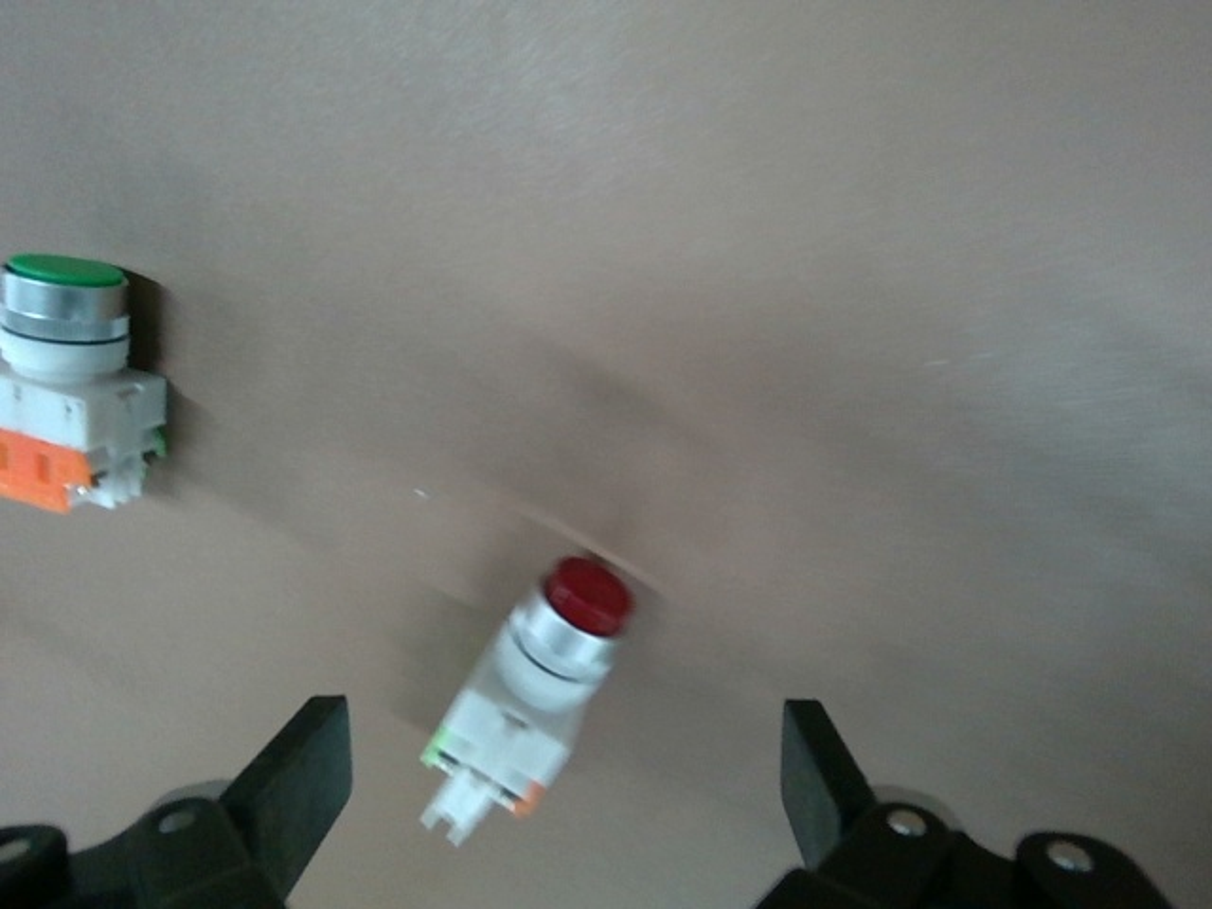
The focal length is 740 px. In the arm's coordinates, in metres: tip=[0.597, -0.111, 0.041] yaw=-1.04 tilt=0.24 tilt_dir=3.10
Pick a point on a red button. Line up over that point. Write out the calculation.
Red button: at (538, 682)
Spot straight below the gripper: (583, 681)
Error right in the image: about -0.012 m
Error up in the image: about 0.000 m
Image right, in the arm's axes = (cos(yaw), sin(yaw)) = (cos(-1.04), sin(-1.04)) = (0.506, -0.862)
Image up, in the arm's axes = (-sin(yaw), cos(yaw)) = (0.862, 0.506)
Move = error right * image right + error up * image up = -0.012 * (0.506, -0.862) + 0.000 * (0.862, 0.506) = (-0.006, 0.010) m
Target = tip + move = (0.597, -0.111) + (-0.006, 0.010) = (0.591, -0.101) m
Distance to move = sqrt((-0.006)^2 + 0.010^2) = 0.012 m
Lined up already (within 0.02 m)? 0.012 < 0.02, so yes
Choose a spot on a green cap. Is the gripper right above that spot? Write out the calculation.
Green cap: at (67, 271)
Spot straight below the gripper: (583, 681)
Error right in the image: about -0.132 m
Error up in the image: about 0.103 m
Image right, in the arm's axes = (cos(yaw), sin(yaw)) = (cos(-1.04), sin(-1.04)) = (0.506, -0.862)
Image up, in the arm's axes = (-sin(yaw), cos(yaw)) = (0.862, 0.506)
Move = error right * image right + error up * image up = -0.132 * (0.506, -0.862) + 0.103 * (0.862, 0.506) = (0.022, 0.166) m
Target = tip + move = (0.597, -0.111) + (0.022, 0.166) = (0.619, 0.055) m
Distance to move = sqrt(0.022^2 + 0.166^2) = 0.167 m
Lined up (within 0.02 m)? 0.167 >= 0.02, so no
